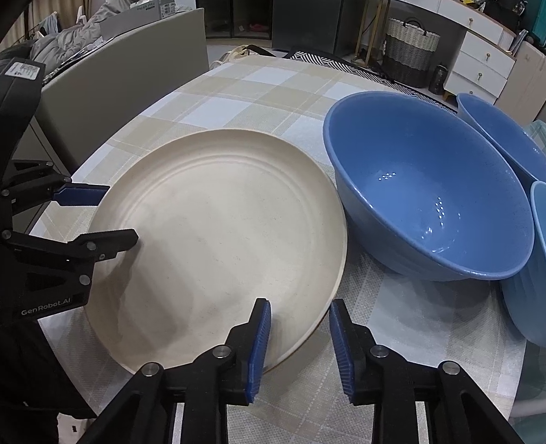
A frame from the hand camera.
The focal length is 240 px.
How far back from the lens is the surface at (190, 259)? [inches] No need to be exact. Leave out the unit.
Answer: 6
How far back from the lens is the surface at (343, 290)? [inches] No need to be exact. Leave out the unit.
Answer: 6
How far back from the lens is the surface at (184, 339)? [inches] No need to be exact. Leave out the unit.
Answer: 5
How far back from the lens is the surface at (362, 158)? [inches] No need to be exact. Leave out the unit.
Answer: 7
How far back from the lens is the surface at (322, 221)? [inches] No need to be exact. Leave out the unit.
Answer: 6
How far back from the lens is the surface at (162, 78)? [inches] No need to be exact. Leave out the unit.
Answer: 17
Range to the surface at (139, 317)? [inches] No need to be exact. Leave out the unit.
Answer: 5
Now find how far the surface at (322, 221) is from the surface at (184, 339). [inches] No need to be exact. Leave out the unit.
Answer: 5
